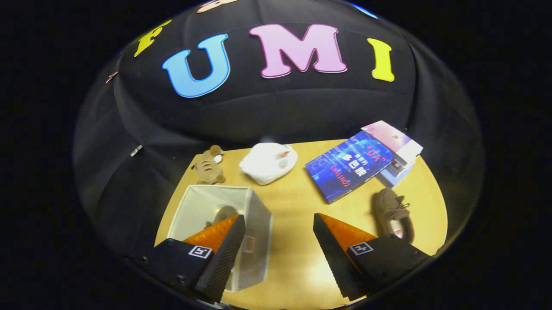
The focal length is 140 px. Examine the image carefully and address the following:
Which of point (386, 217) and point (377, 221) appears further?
point (377, 221)

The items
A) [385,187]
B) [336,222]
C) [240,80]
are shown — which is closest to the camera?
[336,222]

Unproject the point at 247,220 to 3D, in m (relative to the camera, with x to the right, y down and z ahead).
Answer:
(-0.059, 0.127, 0.236)

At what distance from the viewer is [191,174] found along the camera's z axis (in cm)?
63.1

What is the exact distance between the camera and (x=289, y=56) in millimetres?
400

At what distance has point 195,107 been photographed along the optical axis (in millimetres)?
548

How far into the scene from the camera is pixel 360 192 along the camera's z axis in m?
0.396

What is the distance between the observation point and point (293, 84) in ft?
1.629

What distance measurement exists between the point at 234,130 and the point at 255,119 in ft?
0.409

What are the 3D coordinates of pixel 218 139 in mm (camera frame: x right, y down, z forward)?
(-325, -132, 702)

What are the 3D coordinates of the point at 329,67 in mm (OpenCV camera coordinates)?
(205, -442, 433)

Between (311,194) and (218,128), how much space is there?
556mm

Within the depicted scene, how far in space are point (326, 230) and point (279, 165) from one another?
0.336 m

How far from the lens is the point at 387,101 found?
1.743 ft

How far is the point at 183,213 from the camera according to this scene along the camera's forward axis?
27.0cm

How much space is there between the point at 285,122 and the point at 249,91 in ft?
0.757

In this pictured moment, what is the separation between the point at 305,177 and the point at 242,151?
1.145 feet

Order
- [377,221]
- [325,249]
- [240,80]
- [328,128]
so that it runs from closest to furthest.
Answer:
1. [325,249]
2. [377,221]
3. [240,80]
4. [328,128]

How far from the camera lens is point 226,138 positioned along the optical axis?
69.6 cm

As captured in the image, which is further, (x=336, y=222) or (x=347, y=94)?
(x=347, y=94)

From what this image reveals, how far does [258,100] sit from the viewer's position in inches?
21.58

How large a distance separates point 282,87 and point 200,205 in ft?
1.860

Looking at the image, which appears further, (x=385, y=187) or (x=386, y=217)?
(x=385, y=187)
